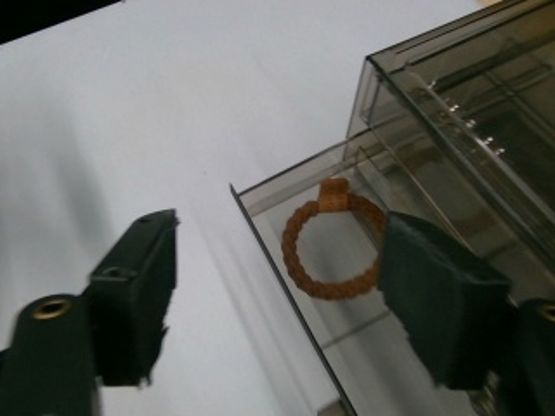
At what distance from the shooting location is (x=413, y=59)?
152 mm

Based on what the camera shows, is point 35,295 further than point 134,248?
Yes

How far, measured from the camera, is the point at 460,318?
7.2 cm

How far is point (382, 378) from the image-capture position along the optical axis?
0.644ft

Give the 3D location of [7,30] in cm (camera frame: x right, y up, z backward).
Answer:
(-25.5, 16.9, -33.0)

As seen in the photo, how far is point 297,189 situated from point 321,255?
52 millimetres

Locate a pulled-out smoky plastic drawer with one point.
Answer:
(325, 345)

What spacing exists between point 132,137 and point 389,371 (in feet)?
0.73

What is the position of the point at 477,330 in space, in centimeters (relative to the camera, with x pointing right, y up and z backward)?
(3.6, -2.2, -7.2)

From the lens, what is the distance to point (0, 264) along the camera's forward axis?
8.77 inches

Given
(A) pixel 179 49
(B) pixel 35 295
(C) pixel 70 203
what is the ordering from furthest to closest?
1. (A) pixel 179 49
2. (C) pixel 70 203
3. (B) pixel 35 295

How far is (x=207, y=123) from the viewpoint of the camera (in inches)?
10.63

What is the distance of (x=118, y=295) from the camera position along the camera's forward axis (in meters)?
0.07

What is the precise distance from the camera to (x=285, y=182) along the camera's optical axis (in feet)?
0.60

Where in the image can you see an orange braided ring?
(330,248)

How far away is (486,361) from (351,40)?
0.927 feet

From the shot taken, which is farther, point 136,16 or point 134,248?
point 136,16

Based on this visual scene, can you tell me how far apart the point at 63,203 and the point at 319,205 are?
0.17m

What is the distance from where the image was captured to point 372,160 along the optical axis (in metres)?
0.19
